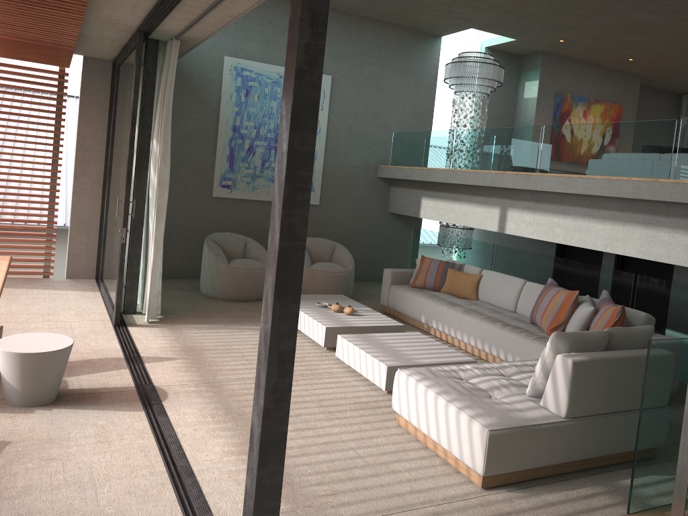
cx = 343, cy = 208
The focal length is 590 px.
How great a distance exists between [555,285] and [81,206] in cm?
604

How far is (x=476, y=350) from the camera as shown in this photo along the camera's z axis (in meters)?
6.10

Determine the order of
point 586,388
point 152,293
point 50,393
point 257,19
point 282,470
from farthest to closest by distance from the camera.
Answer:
point 257,19 > point 152,293 > point 50,393 > point 586,388 > point 282,470

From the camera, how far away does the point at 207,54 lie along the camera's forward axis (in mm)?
8520

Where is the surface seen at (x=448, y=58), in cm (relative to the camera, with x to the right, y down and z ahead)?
(185, -266, 1053)

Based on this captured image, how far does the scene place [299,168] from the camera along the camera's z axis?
95.3 inches

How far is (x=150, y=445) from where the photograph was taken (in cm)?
356

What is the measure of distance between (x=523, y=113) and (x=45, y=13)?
332 inches

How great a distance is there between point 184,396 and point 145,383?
0.39 metres

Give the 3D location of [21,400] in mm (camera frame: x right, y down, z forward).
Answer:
(-2111, 1255, 3882)

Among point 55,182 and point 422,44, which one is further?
point 422,44

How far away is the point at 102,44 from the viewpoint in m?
6.88

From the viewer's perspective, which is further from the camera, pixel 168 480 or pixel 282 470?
pixel 168 480

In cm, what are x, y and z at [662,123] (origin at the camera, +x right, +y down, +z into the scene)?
(300, -80, 561)

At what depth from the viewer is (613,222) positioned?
20.0 ft

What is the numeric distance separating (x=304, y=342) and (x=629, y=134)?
3855 mm

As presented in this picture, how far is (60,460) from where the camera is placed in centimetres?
328

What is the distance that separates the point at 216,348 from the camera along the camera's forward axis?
5.52 meters

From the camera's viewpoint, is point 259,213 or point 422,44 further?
point 422,44

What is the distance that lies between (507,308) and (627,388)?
9.46 feet

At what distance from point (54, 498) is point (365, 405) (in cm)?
223

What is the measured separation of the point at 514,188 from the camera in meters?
7.01

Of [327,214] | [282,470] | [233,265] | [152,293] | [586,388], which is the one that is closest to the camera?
[282,470]
